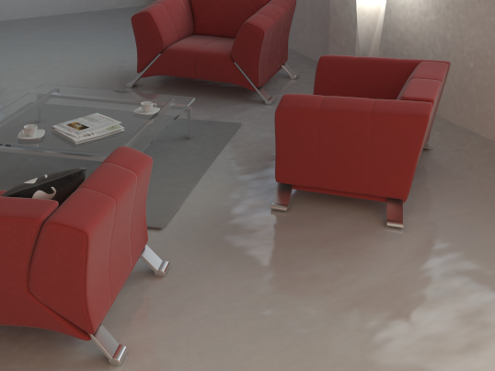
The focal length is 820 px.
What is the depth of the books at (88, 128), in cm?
522.5
